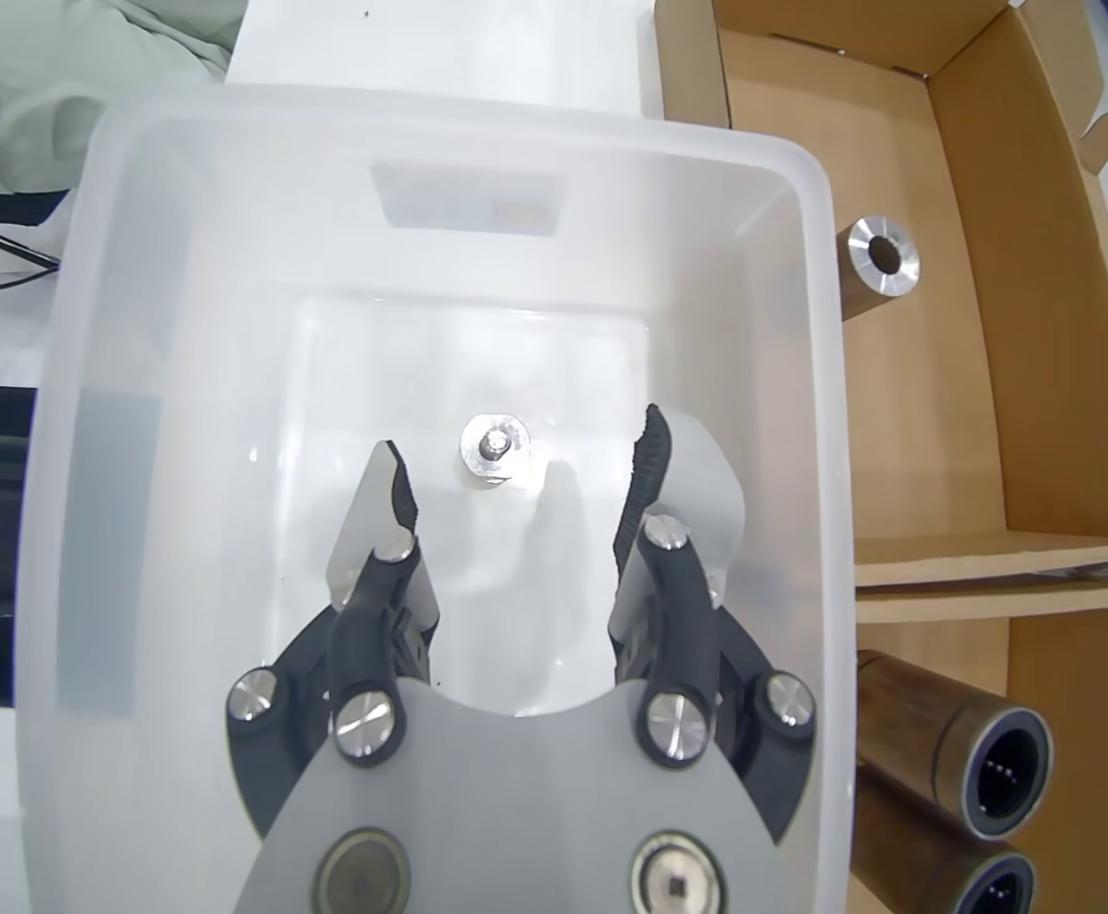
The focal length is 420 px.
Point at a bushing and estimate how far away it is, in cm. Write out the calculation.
Position in the image: (882, 260)
Edge pixels: (853, 222), (887, 300)
Size in pixels = √((887 - 853)² + (300 - 222)²) = 85 px
Actual size ≈ 3.7 cm
Distance from the camera = focal length · actual size / size in pixels = 420 · 3.7 / 85 = 18.3 cm
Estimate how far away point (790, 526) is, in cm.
11.3
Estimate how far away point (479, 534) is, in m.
0.189
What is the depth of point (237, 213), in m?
0.137
